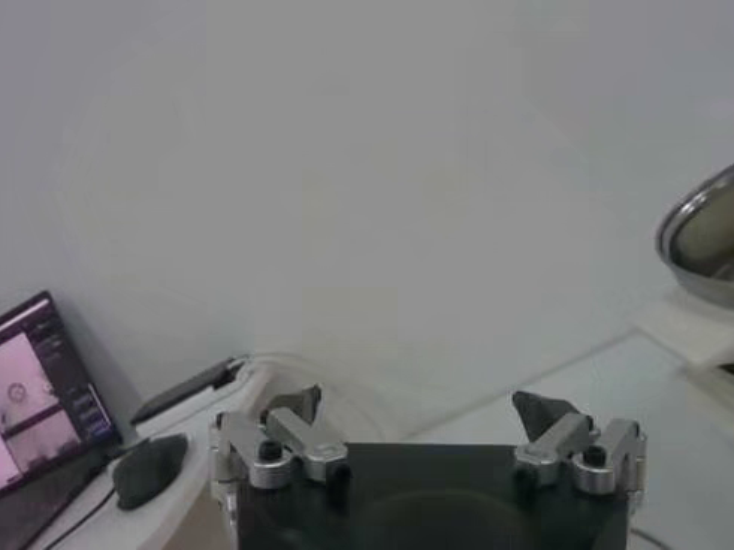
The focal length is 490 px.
what is distance of the point at column 662, row 422 to the camera
Answer:
0.493 m
Which sits further from the lens, the point at column 731, row 396 or the point at column 387, row 151?
Answer:
the point at column 387, row 151
I want the one farther from the camera, the point at column 278, row 93 or the point at column 667, row 398.
Answer:
the point at column 278, row 93
What distance separates the point at column 387, row 151 from the point at column 667, row 398?
Answer:
0.440 m
For this image, determine the depth of the point at column 226, row 126.
Answer:
0.658 m
How far away from the viewer does the point at column 616, row 322 sit?
Answer:
0.654 m
